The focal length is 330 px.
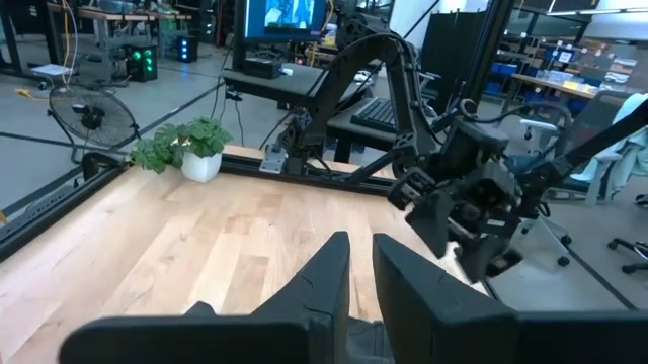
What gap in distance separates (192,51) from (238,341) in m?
6.305

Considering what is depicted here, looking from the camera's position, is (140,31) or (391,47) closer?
(391,47)

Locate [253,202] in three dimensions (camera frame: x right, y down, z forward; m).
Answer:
(-0.152, 0.035, 0.686)

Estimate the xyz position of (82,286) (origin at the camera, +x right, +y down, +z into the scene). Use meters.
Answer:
(-0.320, 0.132, 0.425)

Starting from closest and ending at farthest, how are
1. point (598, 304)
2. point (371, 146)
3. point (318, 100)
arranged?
point (318, 100) → point (371, 146) → point (598, 304)

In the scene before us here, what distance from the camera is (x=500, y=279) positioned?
206.5cm

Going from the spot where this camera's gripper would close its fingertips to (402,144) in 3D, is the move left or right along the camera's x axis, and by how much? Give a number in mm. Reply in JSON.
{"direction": "right", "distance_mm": 109}

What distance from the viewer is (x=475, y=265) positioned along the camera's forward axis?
0.381 metres

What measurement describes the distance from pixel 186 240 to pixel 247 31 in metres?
0.818

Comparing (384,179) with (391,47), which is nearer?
(391,47)

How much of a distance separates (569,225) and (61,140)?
4488mm

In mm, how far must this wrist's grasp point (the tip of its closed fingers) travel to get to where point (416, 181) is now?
312

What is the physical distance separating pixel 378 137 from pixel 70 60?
15.410 ft

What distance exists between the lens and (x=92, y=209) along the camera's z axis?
570 millimetres

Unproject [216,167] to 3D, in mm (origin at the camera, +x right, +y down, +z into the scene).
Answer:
(-249, -42, 740)

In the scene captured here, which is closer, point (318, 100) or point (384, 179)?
point (318, 100)

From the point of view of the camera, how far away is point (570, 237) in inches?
105.39

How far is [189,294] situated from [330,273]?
1.422ft

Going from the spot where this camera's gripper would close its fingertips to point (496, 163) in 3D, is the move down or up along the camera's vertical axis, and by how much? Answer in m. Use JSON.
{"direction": "up", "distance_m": 0.049}

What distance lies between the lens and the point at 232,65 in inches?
47.25

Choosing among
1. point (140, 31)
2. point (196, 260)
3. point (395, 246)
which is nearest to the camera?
point (395, 246)

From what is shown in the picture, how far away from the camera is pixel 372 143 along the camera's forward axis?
1095 millimetres

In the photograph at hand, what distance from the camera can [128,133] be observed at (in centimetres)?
261.7

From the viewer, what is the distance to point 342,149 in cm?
115.0

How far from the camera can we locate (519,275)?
2137 millimetres

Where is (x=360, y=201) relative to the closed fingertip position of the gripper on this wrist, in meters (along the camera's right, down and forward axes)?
(0.071, 0.018, 0.666)

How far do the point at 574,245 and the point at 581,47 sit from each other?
2977mm
